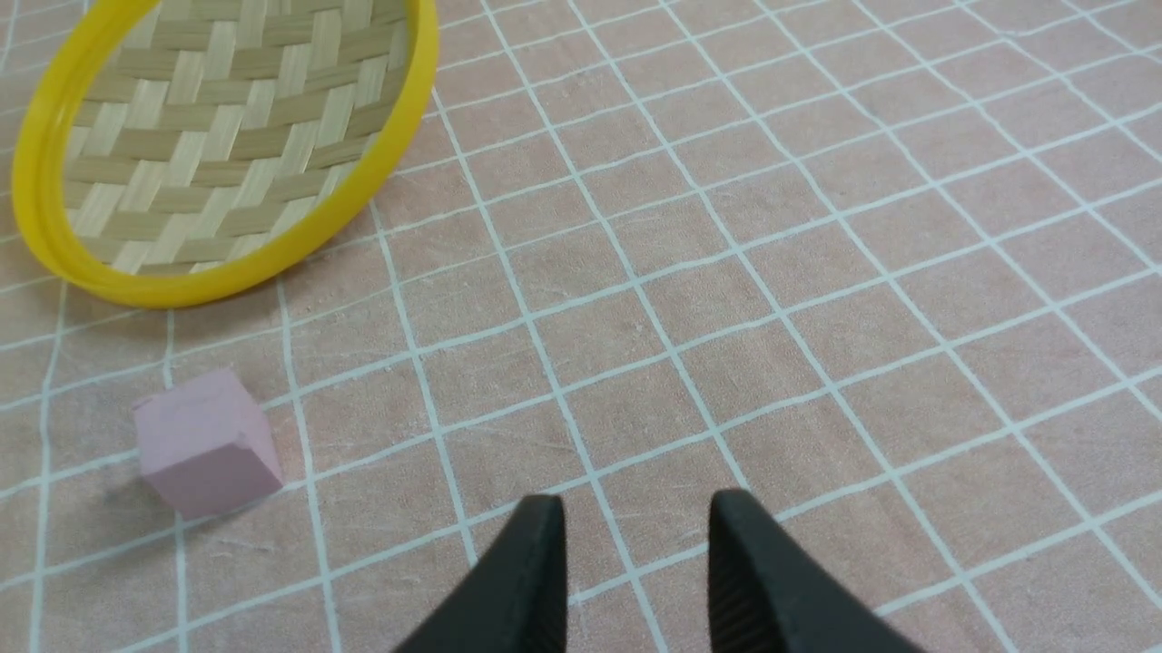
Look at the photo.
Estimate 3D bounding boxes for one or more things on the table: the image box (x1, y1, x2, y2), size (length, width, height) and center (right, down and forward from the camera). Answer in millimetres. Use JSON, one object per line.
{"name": "pink cube", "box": [133, 369, 282, 519], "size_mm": [38, 36, 34], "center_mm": [-129, 44, 296]}

